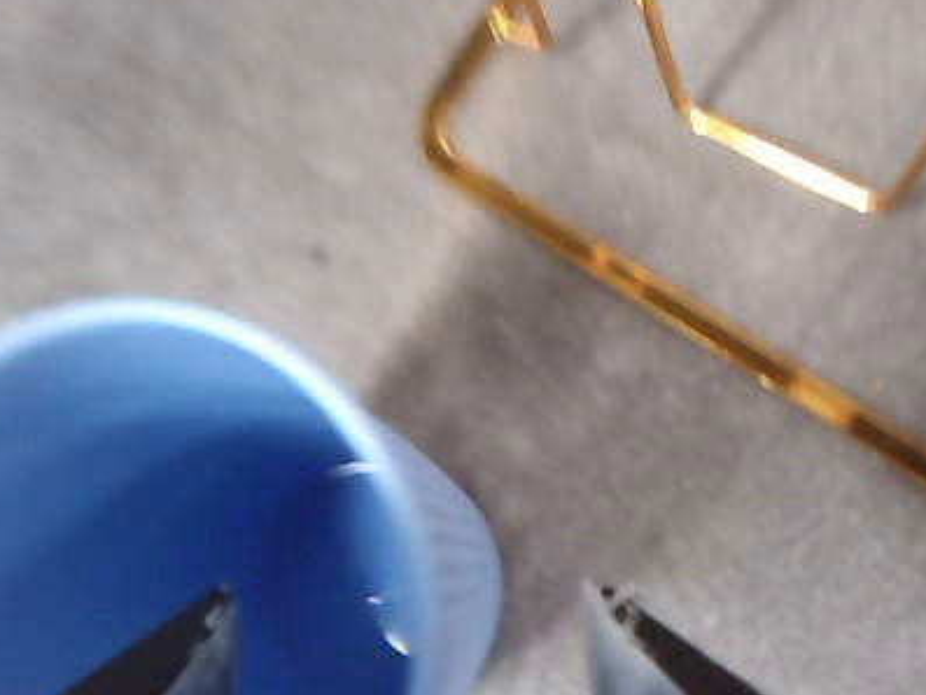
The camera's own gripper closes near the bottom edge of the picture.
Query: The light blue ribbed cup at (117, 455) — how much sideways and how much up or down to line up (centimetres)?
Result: left: 5.3cm; up: 0.1cm
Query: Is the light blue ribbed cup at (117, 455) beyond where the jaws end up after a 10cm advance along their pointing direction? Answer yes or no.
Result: no
